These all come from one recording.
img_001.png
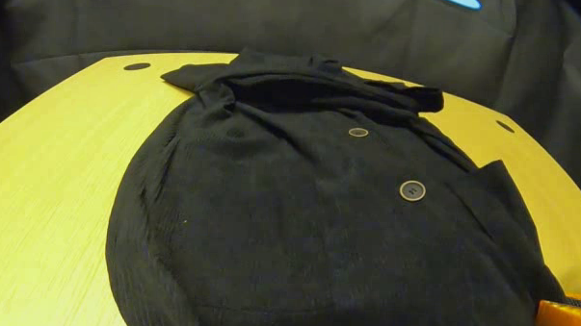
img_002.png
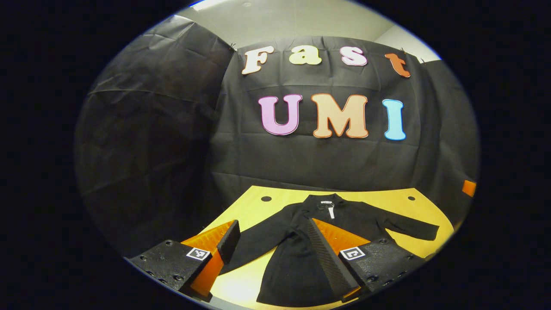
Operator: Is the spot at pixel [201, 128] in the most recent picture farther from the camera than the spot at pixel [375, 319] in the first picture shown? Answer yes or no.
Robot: yes
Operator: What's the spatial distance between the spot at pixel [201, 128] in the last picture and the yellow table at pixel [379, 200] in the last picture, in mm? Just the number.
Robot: 1156
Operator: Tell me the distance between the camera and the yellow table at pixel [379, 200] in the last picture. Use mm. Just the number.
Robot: 514
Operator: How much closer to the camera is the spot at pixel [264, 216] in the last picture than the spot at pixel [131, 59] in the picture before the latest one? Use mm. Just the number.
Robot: 89
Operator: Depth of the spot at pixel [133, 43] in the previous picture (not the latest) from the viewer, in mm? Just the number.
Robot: 737
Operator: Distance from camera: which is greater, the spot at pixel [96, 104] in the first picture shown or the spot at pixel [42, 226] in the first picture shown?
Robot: spot at pixel [96, 104] in the first picture shown
